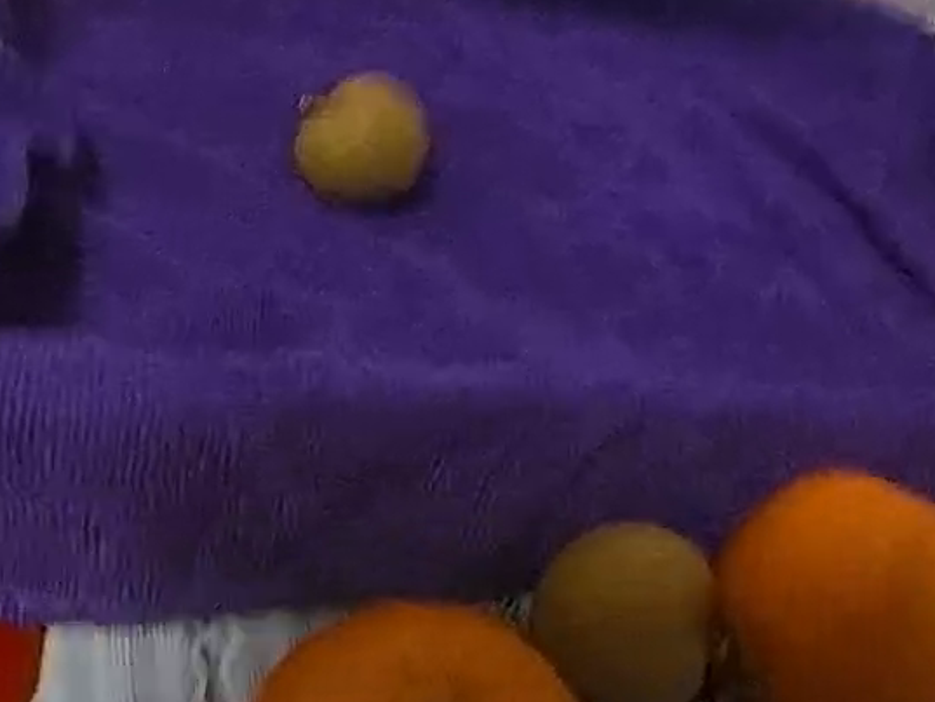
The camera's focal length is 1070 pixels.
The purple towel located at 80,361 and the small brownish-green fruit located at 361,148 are 9.7 cm apart.
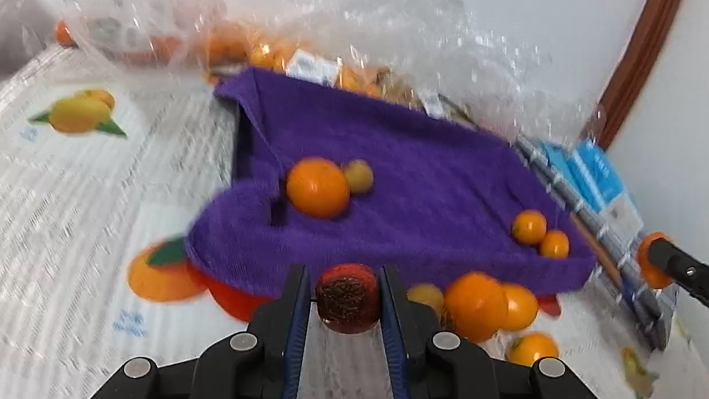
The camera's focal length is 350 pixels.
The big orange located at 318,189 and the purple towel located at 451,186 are 17.2 cm apart.
